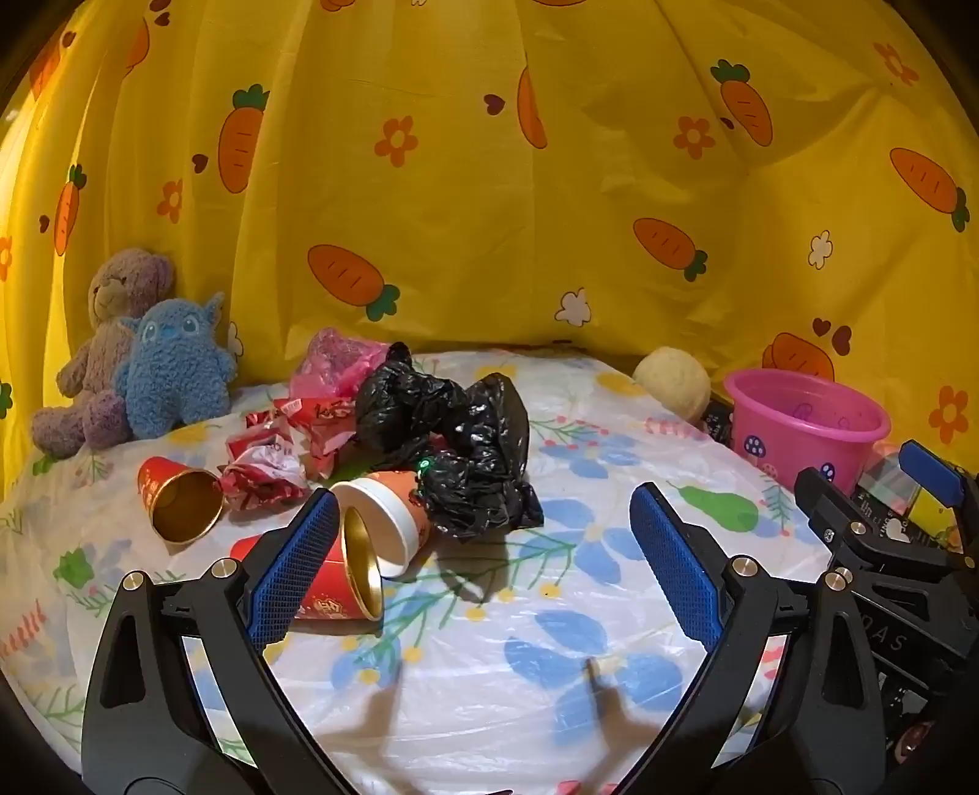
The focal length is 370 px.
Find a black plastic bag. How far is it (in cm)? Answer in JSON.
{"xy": [474, 490], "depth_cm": 22.9}
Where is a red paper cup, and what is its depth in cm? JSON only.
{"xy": [344, 589], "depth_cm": 16.6}
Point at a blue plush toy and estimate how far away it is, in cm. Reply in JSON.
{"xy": [175, 377], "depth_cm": 37.5}
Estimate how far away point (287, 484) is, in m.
0.283
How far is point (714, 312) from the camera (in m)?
0.644
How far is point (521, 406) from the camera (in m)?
0.317
